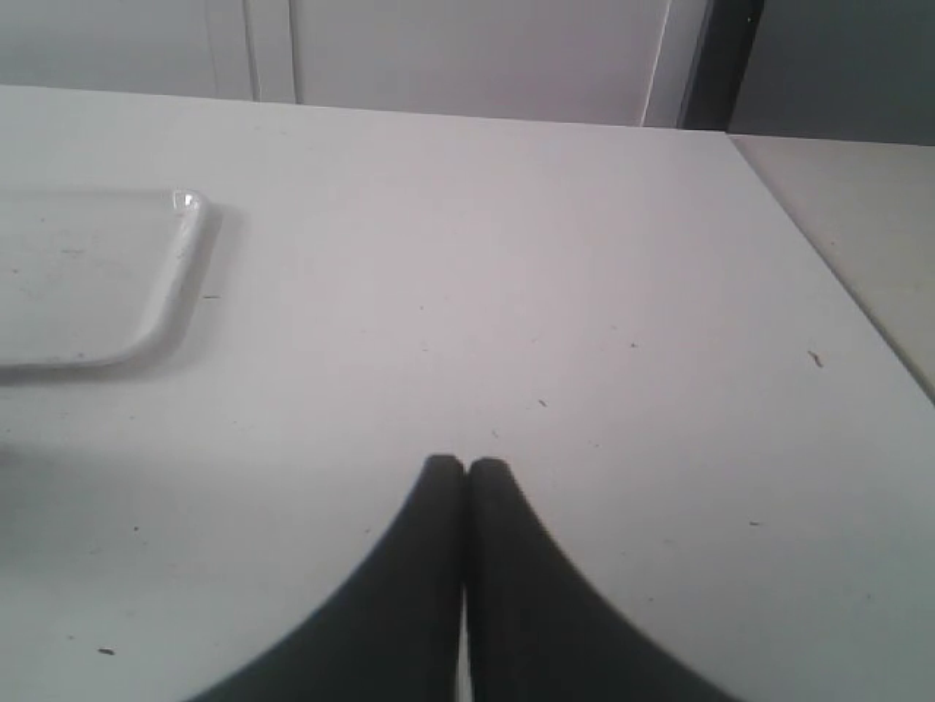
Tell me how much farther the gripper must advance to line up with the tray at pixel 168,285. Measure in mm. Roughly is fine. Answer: 308mm
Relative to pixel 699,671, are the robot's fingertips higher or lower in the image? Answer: Higher
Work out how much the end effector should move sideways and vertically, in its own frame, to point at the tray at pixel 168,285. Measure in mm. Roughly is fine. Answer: Left by 171mm and down by 58mm
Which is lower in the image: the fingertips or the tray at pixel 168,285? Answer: The fingertips
